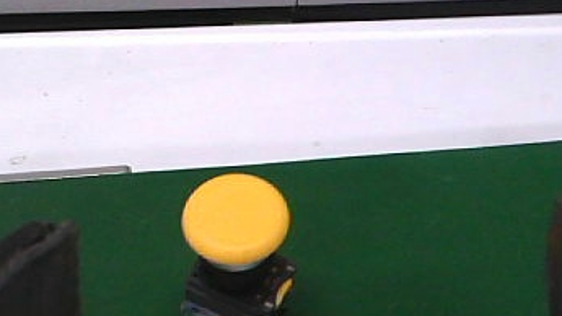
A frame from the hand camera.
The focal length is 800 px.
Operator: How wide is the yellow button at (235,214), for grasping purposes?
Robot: Around 3.5 centimeters.
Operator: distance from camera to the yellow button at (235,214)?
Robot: Around 27.8 centimeters.
